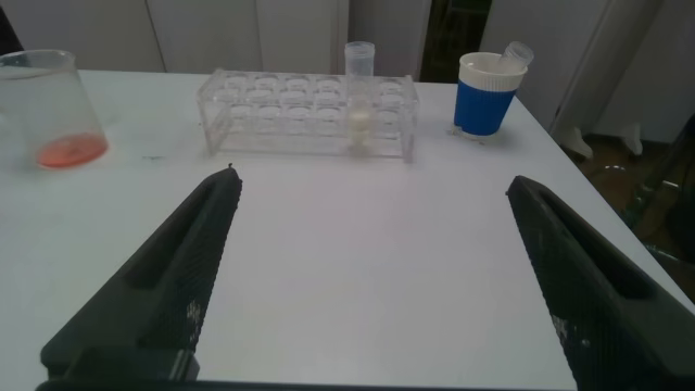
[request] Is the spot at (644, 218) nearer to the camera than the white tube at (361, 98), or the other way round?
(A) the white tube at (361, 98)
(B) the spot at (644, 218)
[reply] (A) the white tube at (361, 98)
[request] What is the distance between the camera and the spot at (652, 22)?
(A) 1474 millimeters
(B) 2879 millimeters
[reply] (A) 1474 millimeters
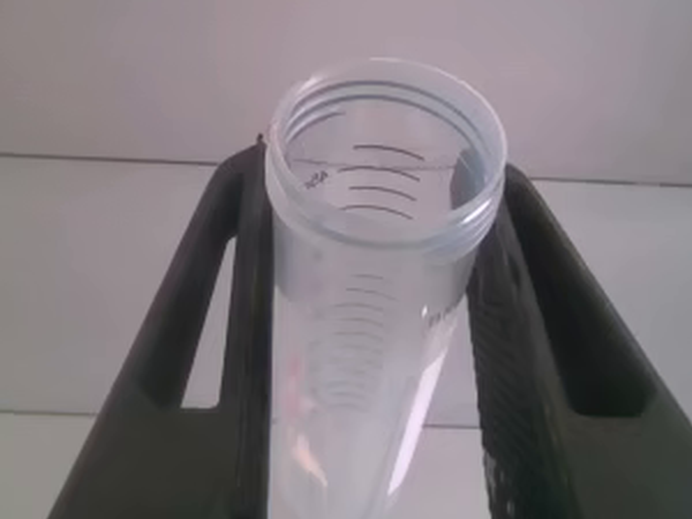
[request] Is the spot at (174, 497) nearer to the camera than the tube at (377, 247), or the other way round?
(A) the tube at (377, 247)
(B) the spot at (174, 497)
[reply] (B) the spot at (174, 497)
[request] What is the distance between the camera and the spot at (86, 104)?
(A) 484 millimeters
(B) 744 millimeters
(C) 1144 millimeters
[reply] (C) 1144 millimeters
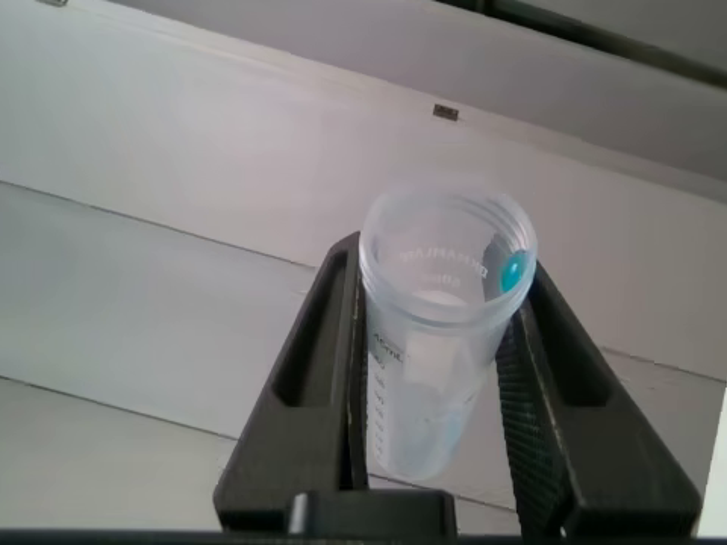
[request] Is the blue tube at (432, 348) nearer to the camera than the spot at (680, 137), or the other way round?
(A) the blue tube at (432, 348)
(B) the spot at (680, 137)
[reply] (A) the blue tube at (432, 348)
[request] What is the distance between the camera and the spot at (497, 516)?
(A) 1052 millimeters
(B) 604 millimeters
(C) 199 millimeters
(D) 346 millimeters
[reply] (A) 1052 millimeters
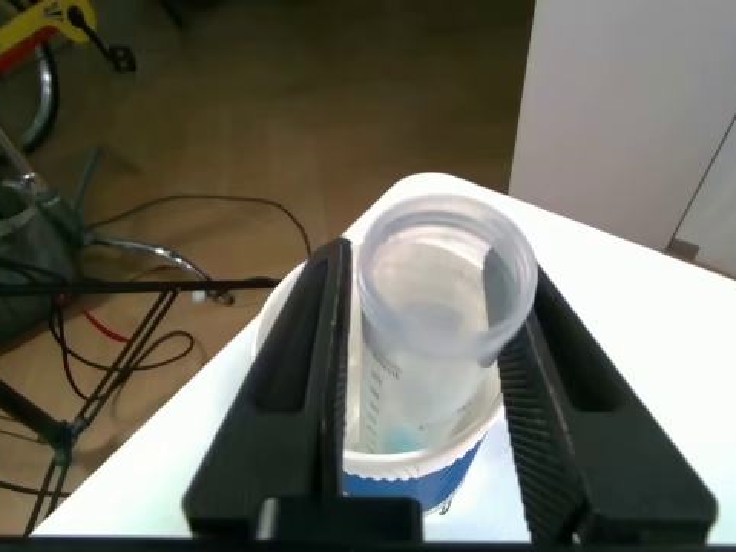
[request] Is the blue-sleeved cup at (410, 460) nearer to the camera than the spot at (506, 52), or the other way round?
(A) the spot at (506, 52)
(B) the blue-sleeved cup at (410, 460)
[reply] (B) the blue-sleeved cup at (410, 460)
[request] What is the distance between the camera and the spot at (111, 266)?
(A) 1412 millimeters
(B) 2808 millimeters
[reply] (A) 1412 millimeters
